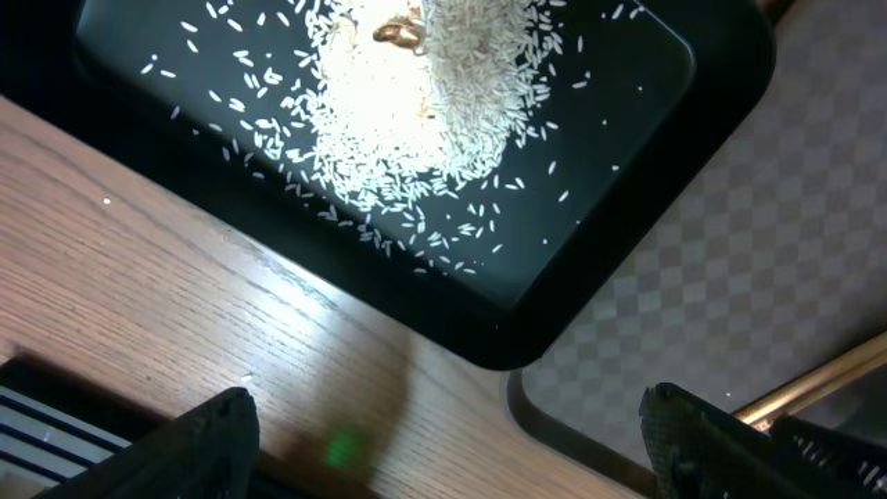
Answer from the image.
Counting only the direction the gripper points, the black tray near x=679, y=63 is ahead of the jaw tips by 15.4 cm.
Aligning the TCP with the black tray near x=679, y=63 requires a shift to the right.
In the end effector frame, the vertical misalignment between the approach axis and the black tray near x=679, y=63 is 5.9 cm up.
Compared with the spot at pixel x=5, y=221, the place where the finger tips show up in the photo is lower.
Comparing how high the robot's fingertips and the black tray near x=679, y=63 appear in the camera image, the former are lower.
